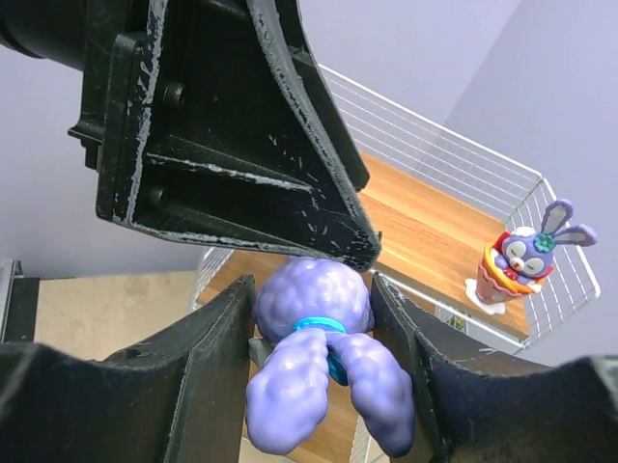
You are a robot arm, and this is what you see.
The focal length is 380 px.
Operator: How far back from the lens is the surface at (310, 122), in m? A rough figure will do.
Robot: 0.10m
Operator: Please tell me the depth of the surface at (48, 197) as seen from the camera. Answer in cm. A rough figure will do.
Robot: 58cm
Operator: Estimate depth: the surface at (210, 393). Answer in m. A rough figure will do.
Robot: 0.08m
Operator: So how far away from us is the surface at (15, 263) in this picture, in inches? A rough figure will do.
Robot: 26in
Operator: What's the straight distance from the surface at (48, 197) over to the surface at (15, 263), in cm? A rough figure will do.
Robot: 17cm
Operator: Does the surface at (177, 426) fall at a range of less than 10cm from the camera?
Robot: yep
